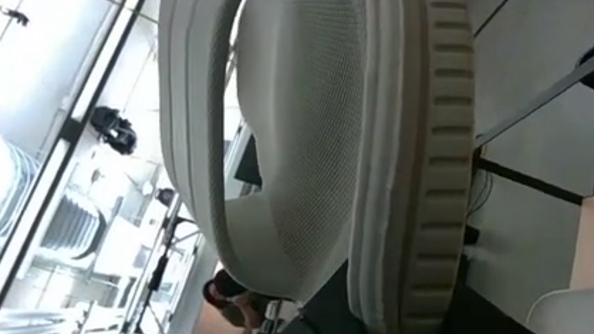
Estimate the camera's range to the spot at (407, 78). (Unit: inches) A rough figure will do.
3 in
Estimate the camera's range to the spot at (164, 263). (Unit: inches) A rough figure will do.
169 in
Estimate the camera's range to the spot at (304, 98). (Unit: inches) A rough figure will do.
5 in
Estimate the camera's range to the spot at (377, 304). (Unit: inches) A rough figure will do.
3 in
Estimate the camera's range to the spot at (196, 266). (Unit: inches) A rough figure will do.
171 in
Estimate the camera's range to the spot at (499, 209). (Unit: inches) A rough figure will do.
100 in
